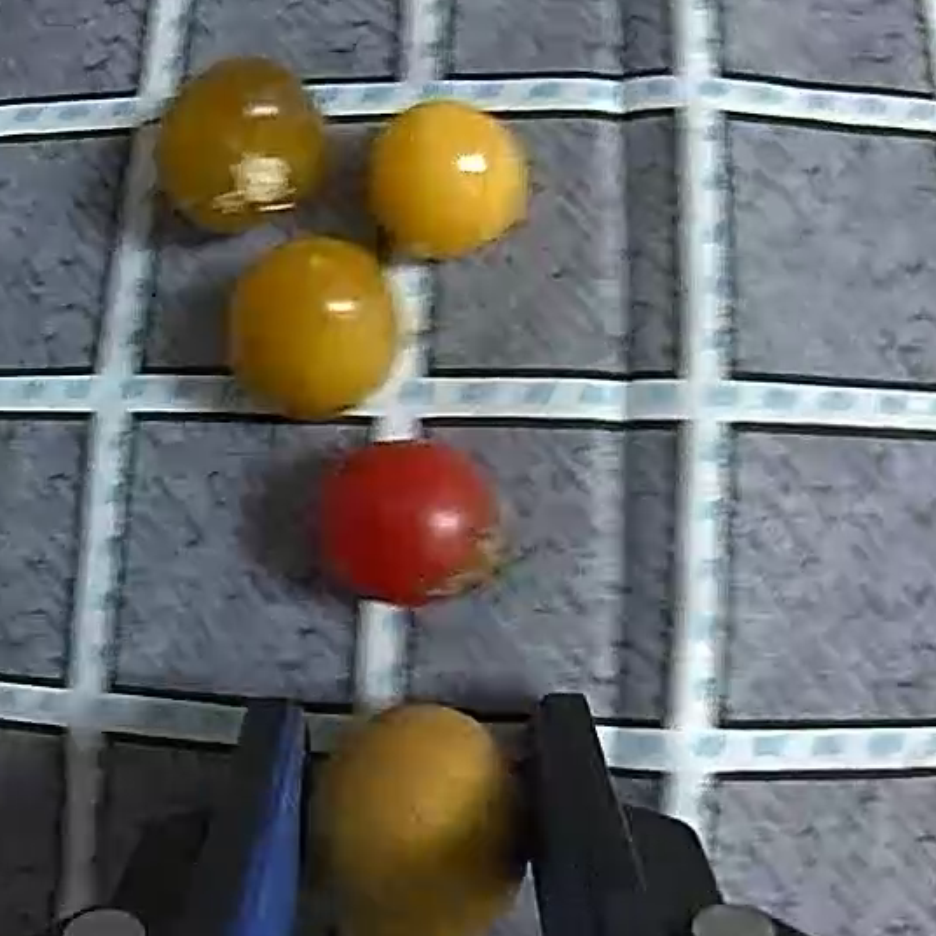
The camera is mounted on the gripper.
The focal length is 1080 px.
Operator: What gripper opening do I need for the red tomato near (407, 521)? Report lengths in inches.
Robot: 0.8 in
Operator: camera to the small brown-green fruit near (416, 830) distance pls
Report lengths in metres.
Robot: 0.104 m
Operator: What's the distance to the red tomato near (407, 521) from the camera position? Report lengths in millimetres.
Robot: 116 mm
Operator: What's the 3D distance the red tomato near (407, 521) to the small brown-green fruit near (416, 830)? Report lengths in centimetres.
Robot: 3.3 cm
